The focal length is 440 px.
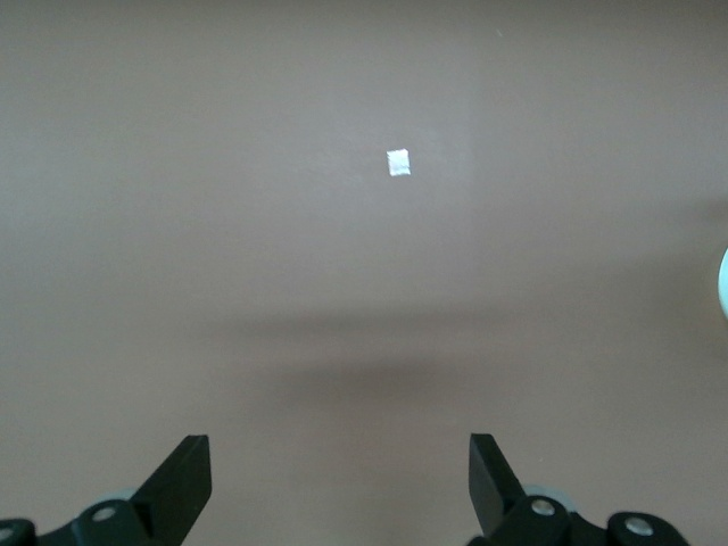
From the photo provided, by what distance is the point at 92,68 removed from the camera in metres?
0.532

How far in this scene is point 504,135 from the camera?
0.537 meters

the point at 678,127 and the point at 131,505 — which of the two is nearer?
the point at 131,505

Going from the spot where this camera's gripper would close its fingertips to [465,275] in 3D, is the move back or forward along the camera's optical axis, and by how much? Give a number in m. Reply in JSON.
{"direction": "forward", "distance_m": 0.399}

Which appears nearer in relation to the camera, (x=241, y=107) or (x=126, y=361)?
(x=241, y=107)

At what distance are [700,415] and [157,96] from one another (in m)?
0.814

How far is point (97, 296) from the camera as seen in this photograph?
0.575m

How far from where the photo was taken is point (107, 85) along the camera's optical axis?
0.535 metres

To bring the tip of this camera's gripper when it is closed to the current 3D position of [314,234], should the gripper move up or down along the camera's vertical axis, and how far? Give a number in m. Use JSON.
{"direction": "up", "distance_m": 0.117}

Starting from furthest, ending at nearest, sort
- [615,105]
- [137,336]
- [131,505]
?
[137,336]
[615,105]
[131,505]

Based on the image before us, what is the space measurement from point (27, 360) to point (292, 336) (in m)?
0.363

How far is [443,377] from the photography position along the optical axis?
1.915ft

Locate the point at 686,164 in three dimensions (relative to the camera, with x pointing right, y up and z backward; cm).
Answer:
(39.3, 14.0, -53.8)

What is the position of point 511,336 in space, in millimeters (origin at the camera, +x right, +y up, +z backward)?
(187, -76, -574)

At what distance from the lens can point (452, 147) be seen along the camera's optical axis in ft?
1.771

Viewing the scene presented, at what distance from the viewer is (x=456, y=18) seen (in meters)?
0.517

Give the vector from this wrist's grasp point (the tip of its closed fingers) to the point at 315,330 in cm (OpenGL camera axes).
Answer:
(-5.7, -0.6, -41.3)

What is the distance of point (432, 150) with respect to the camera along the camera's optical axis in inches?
21.28

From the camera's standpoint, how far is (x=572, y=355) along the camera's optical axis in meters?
0.576

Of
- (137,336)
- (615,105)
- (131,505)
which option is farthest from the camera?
(137,336)

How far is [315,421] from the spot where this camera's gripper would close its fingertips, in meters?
0.455

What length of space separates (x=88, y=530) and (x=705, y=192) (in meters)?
0.676

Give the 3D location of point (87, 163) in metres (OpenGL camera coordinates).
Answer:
(-0.353, 0.144, -0.550)

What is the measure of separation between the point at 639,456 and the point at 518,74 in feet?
1.734

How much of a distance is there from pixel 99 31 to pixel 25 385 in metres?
0.470

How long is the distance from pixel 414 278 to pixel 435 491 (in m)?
0.301

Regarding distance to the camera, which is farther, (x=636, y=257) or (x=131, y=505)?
(x=636, y=257)
